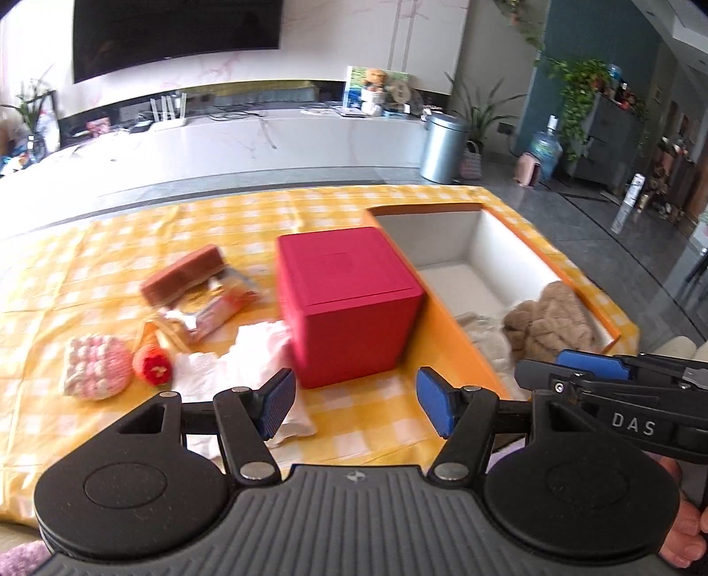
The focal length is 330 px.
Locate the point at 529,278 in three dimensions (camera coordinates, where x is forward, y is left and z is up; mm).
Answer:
(425, -246, 27)

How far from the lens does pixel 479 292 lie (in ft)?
1.61

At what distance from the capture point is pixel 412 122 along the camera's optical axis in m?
1.78

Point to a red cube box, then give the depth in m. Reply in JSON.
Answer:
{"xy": [348, 305], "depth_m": 0.275}

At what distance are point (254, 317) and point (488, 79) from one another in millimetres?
2454

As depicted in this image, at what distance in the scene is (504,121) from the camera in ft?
7.18

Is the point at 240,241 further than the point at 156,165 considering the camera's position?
No

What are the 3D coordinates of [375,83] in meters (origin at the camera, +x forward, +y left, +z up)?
(1.669, -0.112, 1.269)

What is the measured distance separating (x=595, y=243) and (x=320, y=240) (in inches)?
83.28

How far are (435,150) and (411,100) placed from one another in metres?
0.42

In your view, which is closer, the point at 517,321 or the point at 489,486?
the point at 489,486

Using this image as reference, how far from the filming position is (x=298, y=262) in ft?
1.01

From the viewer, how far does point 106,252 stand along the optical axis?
0.46 m

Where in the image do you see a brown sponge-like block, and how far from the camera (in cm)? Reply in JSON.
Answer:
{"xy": [184, 274], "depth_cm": 36.9}

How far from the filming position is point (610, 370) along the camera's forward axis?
17.4cm

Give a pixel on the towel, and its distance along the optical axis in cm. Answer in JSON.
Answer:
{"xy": [549, 323], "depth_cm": 33.8}

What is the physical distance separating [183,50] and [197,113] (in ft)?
1.36

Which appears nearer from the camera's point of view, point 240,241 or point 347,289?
point 347,289

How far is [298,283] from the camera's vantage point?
286 millimetres

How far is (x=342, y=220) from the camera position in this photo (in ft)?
1.95
